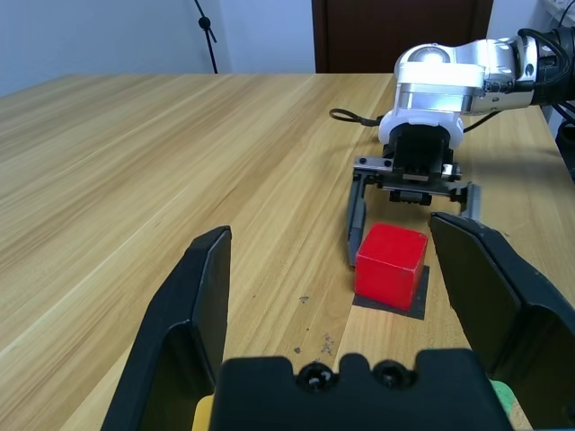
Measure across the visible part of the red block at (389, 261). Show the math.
Real size ≈ 5.5 cm
Edge pixels: (379, 301), (399, 227)
Size in the image = √((399 - 379)² + (301 - 227)²) = 77 px
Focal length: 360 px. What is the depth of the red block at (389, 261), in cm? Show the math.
Distance = focal length × real size / size in the image = 360 × 5.5 / 77 = 25.7 cm
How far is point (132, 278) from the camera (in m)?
0.298
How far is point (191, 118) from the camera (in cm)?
60.5
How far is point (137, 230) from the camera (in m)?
0.355
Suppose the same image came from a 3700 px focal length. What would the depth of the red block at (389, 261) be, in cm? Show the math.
Distance = focal length × real size / size in the image = 3700 × 5.5 / 77 = 264.3 cm
